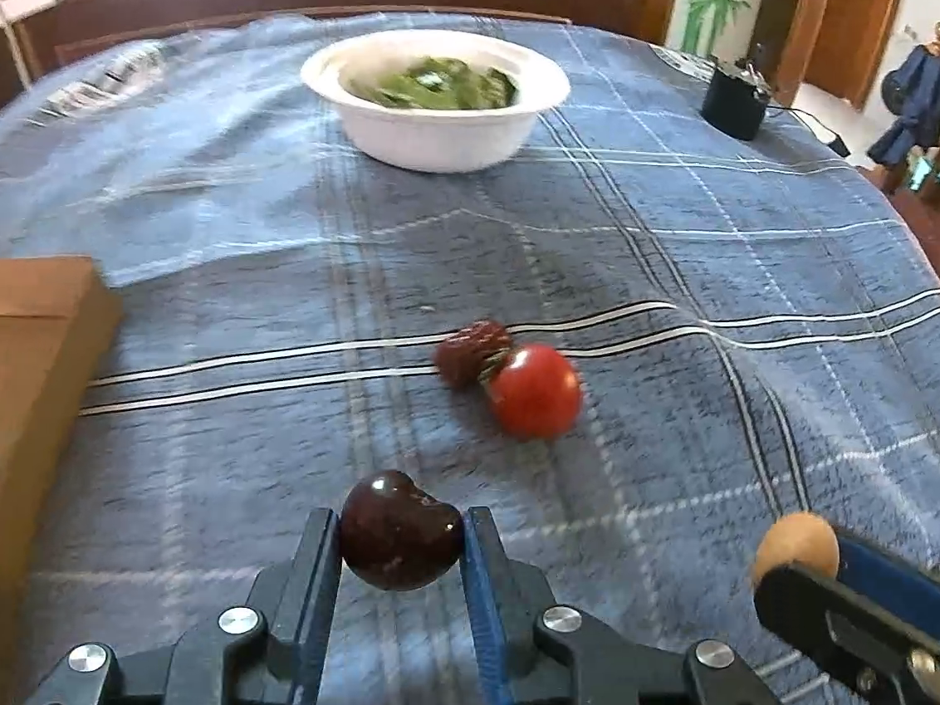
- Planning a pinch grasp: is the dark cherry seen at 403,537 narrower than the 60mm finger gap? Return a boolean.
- True
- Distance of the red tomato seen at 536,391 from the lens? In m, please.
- Close to 0.164m.
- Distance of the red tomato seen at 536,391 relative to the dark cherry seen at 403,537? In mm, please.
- Close to 77mm.
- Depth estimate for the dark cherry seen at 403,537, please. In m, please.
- It's 0.110m away.
